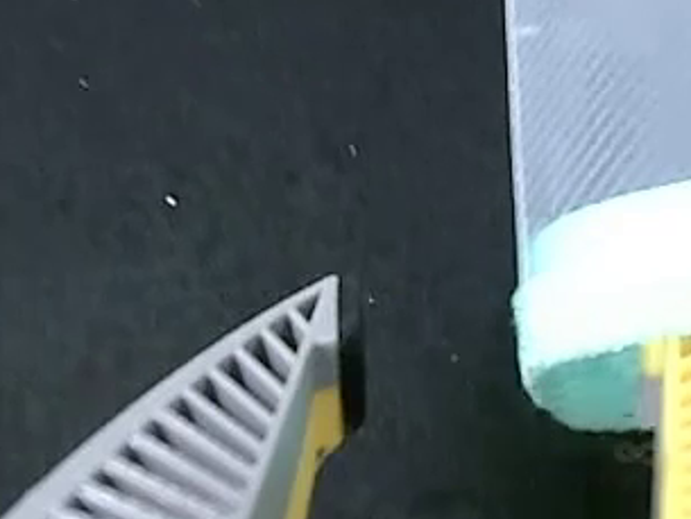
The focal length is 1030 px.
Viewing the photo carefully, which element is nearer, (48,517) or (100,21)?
(48,517)

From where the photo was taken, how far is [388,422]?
165 millimetres

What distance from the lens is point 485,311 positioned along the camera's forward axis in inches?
6.57

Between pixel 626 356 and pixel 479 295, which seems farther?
pixel 479 295

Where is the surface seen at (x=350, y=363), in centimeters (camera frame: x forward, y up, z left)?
(12.4, -1.2, -0.1)

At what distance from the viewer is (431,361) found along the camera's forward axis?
167 millimetres

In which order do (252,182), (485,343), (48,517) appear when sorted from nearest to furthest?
(48,517) < (485,343) < (252,182)

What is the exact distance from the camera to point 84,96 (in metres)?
0.21

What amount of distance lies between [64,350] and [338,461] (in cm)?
5.7

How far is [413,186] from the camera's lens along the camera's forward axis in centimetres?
18.0

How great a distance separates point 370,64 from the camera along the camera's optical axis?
0.632 ft

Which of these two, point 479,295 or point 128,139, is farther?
point 128,139

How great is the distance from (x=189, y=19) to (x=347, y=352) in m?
0.11

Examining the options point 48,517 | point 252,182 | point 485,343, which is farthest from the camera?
point 252,182

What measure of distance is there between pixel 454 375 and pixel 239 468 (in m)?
0.07

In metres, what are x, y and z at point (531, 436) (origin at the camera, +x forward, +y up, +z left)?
(0.157, -0.026, -0.028)

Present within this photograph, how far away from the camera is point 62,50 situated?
21.9 cm

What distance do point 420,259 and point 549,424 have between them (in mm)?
35

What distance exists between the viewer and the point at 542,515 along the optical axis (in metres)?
0.15

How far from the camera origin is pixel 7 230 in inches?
8.06

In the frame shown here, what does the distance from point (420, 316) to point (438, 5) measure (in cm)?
6.2

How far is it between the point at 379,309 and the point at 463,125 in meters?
0.04

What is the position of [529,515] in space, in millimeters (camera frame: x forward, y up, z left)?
(152, -37, -27)
